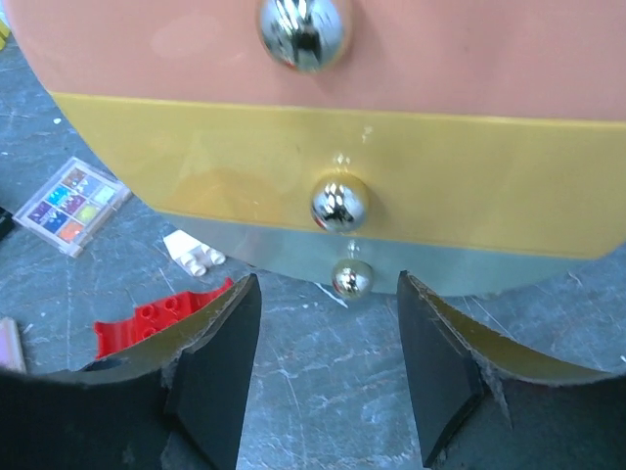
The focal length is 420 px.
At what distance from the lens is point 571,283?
0.262m

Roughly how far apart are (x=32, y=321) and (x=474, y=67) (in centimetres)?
34.1

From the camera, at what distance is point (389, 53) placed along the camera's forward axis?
0.353 feet

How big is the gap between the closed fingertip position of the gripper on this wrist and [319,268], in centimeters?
8.3

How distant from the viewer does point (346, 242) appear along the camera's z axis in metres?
0.195

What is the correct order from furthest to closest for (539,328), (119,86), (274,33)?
(539,328), (119,86), (274,33)

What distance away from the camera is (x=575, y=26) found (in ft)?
0.314

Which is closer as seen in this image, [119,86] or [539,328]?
[119,86]

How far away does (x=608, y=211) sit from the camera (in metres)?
0.136

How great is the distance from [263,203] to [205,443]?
0.111 m

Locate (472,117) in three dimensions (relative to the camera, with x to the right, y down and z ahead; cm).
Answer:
(4.6, -3.3, 11.8)

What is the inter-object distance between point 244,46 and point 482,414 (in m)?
0.106

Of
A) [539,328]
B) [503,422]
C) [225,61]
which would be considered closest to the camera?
[503,422]

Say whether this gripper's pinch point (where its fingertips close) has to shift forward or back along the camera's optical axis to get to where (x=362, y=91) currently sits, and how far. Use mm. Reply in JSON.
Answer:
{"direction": "back", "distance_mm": 30}

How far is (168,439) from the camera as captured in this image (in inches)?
2.69

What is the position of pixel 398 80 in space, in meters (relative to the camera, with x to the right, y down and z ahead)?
(0.023, -0.042, 0.113)

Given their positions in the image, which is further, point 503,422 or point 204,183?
point 204,183

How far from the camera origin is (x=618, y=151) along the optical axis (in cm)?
11.7

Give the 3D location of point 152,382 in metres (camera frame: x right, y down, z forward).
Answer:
(-0.024, 0.022, 0.063)

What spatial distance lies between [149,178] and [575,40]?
163mm

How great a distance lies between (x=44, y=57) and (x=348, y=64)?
104 mm

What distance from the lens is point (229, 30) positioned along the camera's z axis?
0.115 m

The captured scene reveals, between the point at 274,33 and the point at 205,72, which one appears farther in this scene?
the point at 205,72

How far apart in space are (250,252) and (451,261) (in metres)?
0.107

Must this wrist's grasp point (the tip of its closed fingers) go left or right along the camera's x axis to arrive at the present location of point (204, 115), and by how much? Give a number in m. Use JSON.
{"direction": "left", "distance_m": 0.041}

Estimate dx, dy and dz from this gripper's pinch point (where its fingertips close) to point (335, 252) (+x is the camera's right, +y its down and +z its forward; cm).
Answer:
(0.6, -0.9, 5.9)

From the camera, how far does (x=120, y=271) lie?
0.325m
